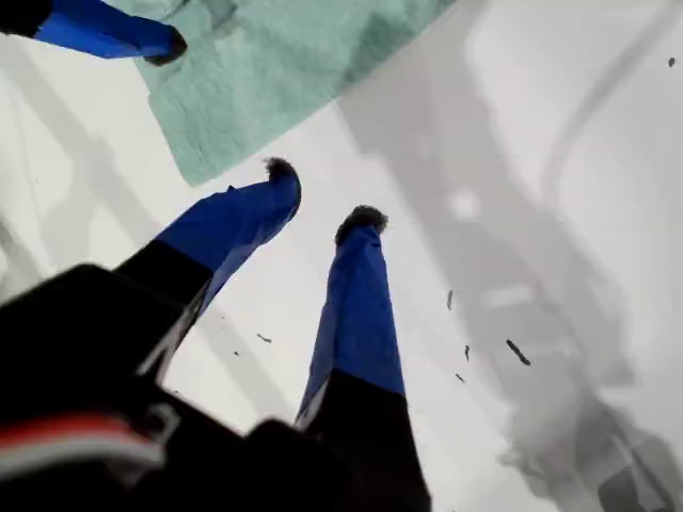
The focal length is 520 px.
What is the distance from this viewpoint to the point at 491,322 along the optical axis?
257mm

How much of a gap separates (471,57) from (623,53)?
55 mm

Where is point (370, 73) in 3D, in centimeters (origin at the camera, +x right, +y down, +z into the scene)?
(1.5, -8.1, 23.3)

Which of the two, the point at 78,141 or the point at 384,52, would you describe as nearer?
the point at 384,52

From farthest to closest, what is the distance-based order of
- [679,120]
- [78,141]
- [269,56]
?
1. [78,141]
2. [269,56]
3. [679,120]

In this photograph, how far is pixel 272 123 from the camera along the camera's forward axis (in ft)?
0.884

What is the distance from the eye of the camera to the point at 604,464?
0.259m

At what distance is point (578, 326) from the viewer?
23.6 cm

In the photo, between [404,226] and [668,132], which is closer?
[668,132]

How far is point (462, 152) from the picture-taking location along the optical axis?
0.230 metres

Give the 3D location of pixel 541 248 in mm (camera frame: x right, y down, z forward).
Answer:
(89, -4, 230)

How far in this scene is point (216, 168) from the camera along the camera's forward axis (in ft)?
0.989

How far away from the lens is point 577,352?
0.792ft

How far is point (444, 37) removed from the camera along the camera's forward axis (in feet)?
0.702

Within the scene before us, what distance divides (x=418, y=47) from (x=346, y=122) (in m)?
0.048

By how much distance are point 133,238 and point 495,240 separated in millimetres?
244

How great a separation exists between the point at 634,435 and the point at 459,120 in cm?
16.7

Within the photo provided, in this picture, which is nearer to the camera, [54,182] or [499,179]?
[499,179]

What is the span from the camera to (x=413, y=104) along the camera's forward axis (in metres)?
0.232

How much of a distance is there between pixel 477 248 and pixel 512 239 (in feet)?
0.055

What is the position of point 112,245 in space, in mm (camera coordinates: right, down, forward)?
(-161, -7, 376)

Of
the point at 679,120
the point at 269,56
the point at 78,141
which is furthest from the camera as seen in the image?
the point at 78,141

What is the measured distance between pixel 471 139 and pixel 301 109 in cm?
8.4
